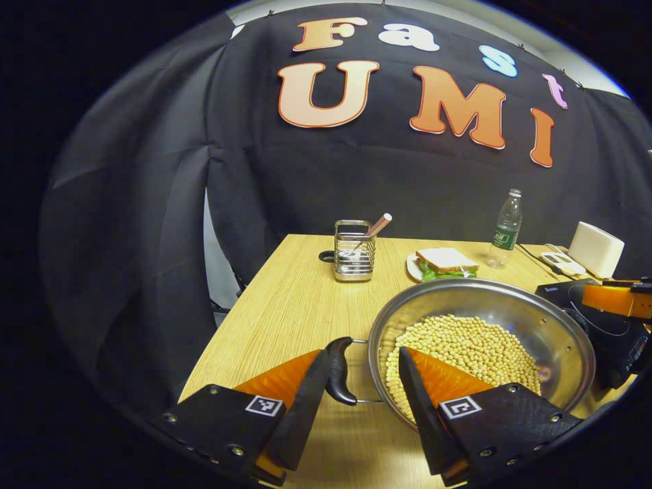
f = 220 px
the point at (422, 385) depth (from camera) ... 0.082 metres
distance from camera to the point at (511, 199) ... 0.351 metres
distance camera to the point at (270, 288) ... 0.358 metres
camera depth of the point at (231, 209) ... 0.685 metres
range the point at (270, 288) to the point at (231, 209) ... 0.455 metres
